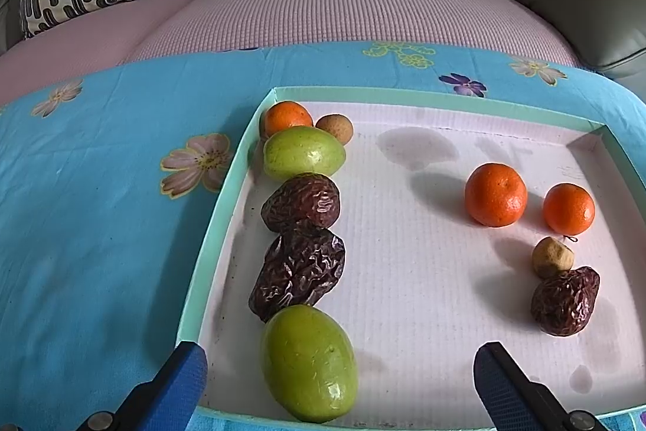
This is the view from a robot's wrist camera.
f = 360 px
width of the large green fruit at (308, 364)?
A) 13mm
B) 22mm
C) 37mm
C

What's the camera depth reading for the small tan fruit at (554, 258)?
A) 176mm
B) 125mm
A

